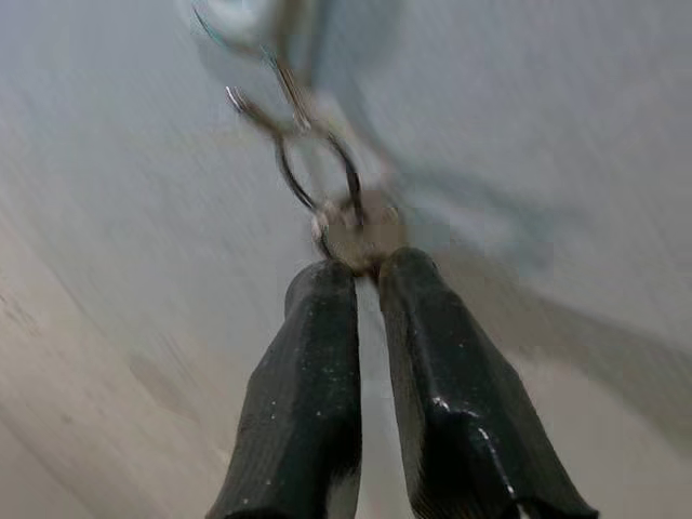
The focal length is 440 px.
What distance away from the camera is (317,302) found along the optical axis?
7.8cm

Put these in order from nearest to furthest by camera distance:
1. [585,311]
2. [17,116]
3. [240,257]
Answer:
[585,311], [240,257], [17,116]

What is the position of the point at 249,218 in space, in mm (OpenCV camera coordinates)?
(-33, -12, 151)

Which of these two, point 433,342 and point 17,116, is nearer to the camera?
point 433,342

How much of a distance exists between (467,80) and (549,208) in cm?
3.3

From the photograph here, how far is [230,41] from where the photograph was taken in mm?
108

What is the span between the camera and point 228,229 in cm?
16.2

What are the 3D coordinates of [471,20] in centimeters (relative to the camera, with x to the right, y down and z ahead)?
(2.5, -4.6, 8.7)

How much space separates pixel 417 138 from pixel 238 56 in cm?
5.4

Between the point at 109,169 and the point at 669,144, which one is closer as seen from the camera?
the point at 669,144

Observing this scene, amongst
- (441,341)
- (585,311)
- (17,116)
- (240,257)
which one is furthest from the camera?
(17,116)

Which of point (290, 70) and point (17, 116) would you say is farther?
point (17, 116)

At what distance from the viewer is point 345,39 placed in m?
0.102

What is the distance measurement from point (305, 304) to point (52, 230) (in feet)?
0.814

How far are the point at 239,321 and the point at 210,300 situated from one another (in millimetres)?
18

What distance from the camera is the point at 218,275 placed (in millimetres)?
182

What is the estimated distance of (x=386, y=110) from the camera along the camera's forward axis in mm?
106

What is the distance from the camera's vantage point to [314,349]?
66mm

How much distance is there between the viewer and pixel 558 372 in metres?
0.119

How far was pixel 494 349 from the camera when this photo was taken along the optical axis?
7.0 cm

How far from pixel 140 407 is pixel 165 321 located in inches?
6.16

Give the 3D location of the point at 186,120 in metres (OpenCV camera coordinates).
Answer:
(-0.052, -0.044, 0.146)

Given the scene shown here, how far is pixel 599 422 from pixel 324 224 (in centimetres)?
9.3
